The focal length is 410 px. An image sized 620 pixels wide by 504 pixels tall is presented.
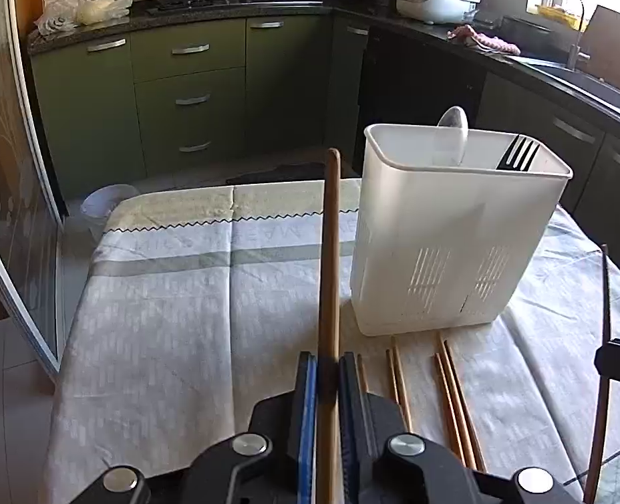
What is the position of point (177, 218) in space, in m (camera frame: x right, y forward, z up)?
(-0.148, 0.443, 0.038)

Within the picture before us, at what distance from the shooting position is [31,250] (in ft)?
3.37

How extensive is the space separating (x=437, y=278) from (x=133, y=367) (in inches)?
9.47

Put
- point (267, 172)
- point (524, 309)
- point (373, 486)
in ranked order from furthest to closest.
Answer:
point (267, 172)
point (524, 309)
point (373, 486)

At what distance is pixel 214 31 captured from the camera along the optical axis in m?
1.43

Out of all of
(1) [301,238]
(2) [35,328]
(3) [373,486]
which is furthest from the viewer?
(2) [35,328]

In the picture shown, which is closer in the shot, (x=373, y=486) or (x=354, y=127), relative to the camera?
(x=373, y=486)

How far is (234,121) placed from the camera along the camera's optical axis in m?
1.74

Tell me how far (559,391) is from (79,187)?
1.81 meters

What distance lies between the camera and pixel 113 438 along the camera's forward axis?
0.798 ft

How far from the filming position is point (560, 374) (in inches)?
11.67

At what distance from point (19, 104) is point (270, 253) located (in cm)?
132.1

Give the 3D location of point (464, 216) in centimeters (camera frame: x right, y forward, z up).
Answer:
(9.9, 25.0, 2.3)

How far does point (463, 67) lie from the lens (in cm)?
106.8

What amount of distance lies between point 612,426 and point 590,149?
76.8 cm

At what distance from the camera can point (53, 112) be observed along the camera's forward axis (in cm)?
131.4

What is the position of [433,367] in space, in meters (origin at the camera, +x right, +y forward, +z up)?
(0.097, 0.306, -0.091)

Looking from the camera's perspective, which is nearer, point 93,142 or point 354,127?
point 93,142

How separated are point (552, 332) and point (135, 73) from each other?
1.59 metres

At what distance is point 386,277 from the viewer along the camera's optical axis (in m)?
0.28

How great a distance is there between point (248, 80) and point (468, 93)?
3.101 feet

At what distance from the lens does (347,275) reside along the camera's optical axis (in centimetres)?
38.1

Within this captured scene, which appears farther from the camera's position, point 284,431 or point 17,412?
point 17,412
